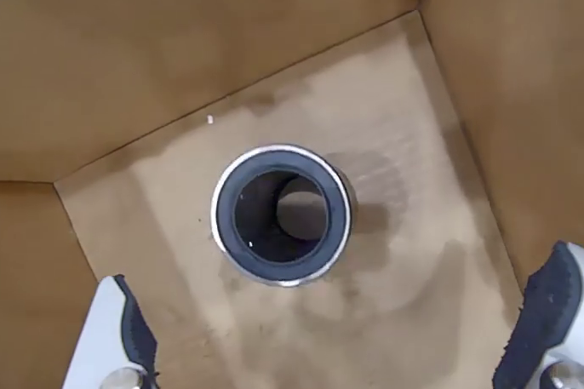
The metal cylinder at column 304, row 230 appears at a camera distance of 216 mm.
The breadth of the metal cylinder at column 304, row 230 is about 51 mm.
